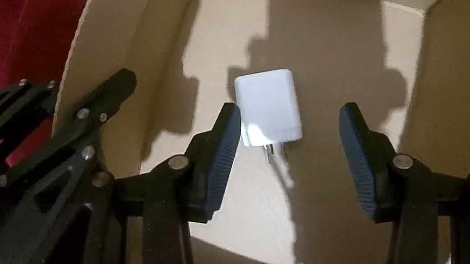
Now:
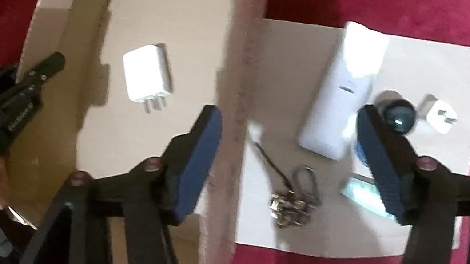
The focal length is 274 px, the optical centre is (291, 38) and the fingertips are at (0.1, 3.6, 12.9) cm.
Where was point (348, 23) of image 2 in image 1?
out of view
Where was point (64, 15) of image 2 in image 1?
[139, 6]
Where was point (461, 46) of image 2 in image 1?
out of view
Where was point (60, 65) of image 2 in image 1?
[128, 89]
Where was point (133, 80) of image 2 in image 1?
[252, 119]
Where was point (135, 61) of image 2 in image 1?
[258, 91]
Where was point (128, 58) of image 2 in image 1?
[245, 85]
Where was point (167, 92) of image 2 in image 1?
[298, 135]
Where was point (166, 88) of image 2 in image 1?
[297, 132]
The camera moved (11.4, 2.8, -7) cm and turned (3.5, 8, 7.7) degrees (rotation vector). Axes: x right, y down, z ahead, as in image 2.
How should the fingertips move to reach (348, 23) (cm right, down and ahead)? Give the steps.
Match in image 1: out of view, so can't triangulate
Estimated depth ≈ 27.8 cm
Right of the camera = (x − centre x) × depth / focal length = (348 − 291) × 27.8 / 274 = 5.8 cm
Down from the camera = (y − centre y) × depth / focal length = (23 − 38) × 27.8 / 274 = -1.5 cm
From the fingertips = (right, down, depth) − fingertips = (5.8, -1.5, 27.8) − (0.1, 3.6, 12.9) = (5.7, -5.1, 14.9) cm
If I closed now, would that point be between the fingertips? no
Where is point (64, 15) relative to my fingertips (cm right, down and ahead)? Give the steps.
Match in image 1: (139, 6)
Lens distortion: too large to triangulate
Estimated depth ≈ 21.1 cm
Right of the camera ≈ -23.6 cm
Down from the camera ≈ -2.4 cm
From the fingertips = (right, down, depth) − fingertips = (-23.6, -2.4, 21.1) − (0.1, 3.6, 12.9) = (-23.7, -6.0, 8.2) cm
If I closed now, would that point be between the fingertips? no
